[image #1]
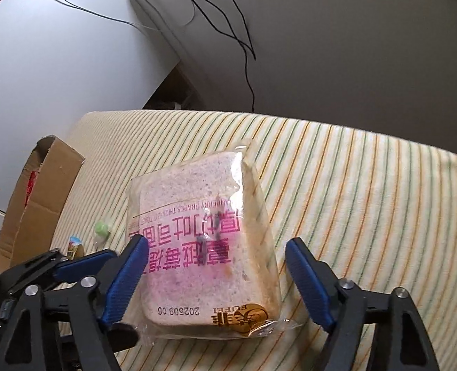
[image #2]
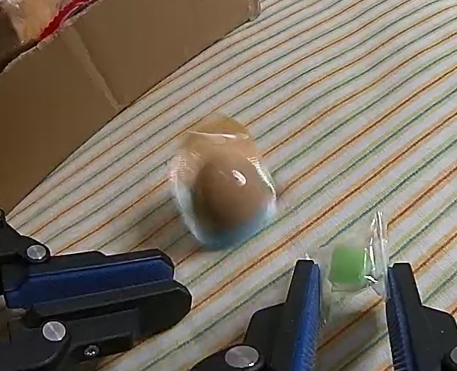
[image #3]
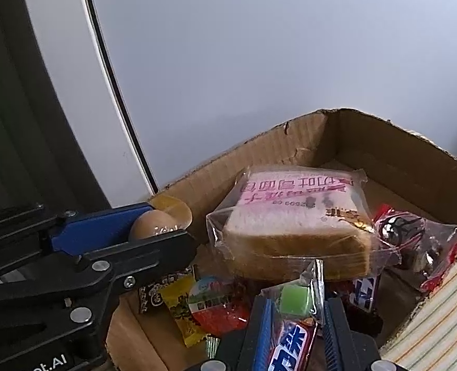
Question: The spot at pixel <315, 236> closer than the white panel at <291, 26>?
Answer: yes

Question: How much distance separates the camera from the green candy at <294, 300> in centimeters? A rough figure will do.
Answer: Its depth is about 10 cm.

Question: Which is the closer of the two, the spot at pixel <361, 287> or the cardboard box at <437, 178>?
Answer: The spot at pixel <361, 287>, by the look of it.

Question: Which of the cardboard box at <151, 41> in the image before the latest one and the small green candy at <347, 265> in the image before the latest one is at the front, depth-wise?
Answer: Looks like the small green candy.

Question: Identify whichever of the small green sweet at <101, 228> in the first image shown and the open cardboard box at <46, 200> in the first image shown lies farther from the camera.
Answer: It would be the open cardboard box.

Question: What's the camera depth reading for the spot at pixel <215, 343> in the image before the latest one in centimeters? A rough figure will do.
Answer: The depth is 13 cm.

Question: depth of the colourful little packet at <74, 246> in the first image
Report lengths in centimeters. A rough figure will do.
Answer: Looks like 18 cm.

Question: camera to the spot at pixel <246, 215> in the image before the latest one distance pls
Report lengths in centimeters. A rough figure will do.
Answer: About 13 cm.

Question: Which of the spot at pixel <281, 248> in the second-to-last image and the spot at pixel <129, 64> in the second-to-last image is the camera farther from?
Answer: The spot at pixel <129, 64> in the second-to-last image is further.

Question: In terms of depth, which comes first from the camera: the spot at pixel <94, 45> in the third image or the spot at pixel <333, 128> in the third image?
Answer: The spot at pixel <94, 45> in the third image is the nearer one.

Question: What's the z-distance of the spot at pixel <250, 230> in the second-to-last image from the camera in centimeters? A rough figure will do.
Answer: The depth is 14 cm.

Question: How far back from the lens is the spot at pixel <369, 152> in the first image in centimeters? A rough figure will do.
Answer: Close to 13 cm.

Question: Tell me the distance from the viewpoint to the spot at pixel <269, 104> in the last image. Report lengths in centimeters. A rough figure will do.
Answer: Close to 26 cm.

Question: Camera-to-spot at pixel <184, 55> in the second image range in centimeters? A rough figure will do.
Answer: 20 cm from the camera.

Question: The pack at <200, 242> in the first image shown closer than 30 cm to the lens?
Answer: yes

